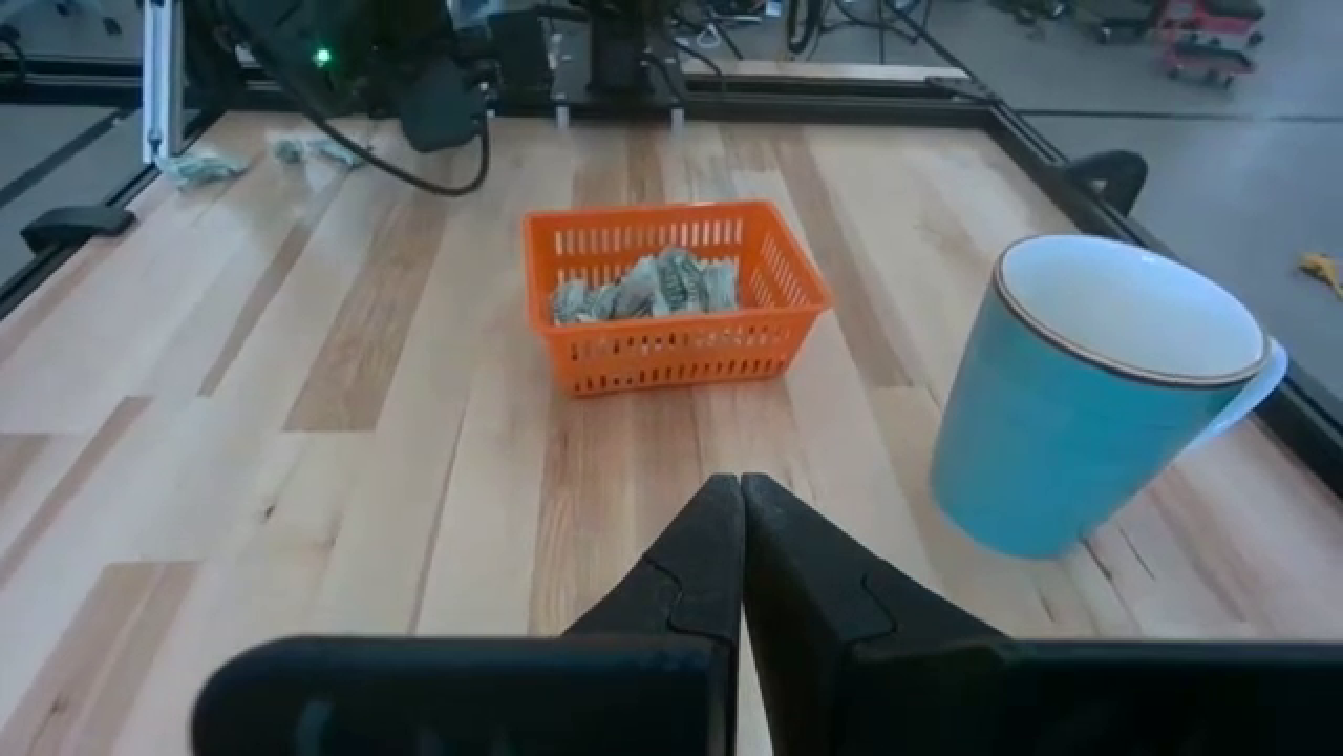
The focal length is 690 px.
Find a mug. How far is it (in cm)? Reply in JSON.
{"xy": [1121, 360], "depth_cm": 22.8}
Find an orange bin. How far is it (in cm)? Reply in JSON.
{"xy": [678, 349], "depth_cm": 35.1}
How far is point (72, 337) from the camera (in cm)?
38.1
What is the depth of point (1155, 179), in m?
2.588
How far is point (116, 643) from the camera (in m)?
0.256
